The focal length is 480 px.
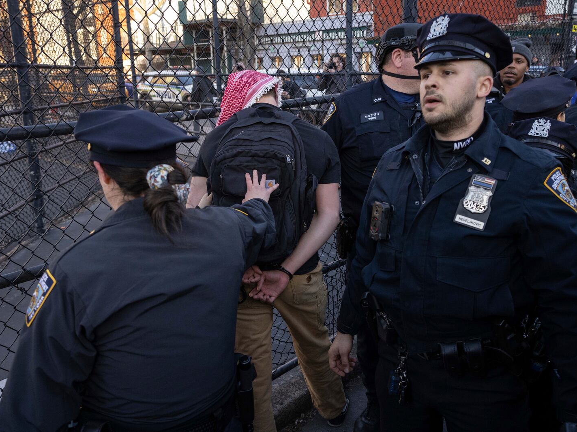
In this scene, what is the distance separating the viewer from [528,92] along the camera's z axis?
2.61 meters

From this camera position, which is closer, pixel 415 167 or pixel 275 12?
pixel 415 167

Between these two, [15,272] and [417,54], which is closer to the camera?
[15,272]

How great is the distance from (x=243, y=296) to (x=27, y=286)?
12.0 ft

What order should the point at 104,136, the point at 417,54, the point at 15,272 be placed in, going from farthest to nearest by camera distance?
the point at 417,54
the point at 15,272
the point at 104,136

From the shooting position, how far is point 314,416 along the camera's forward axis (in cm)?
315

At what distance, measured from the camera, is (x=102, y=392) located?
1.51m

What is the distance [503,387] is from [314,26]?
335cm

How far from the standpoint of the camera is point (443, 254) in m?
1.74

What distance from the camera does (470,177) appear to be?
68.5 inches

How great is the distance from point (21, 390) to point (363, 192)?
206 cm

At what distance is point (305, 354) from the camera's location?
2.73m

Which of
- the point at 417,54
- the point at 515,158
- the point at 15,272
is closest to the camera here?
the point at 515,158

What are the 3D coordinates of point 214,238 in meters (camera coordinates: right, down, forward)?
(-0.24, 0.08, 1.61)

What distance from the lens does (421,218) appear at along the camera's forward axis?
1799 mm

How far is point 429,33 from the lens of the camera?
194 centimetres

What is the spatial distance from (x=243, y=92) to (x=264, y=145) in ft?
1.35

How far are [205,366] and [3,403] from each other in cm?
58

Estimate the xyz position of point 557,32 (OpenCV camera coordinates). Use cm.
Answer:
(348, -238, 616)

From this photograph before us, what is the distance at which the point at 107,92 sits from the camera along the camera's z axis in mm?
7589

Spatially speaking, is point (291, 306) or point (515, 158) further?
point (291, 306)

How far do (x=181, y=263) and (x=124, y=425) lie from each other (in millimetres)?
551

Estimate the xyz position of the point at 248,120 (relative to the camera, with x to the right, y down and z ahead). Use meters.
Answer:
(-0.19, -0.45, 2.27)
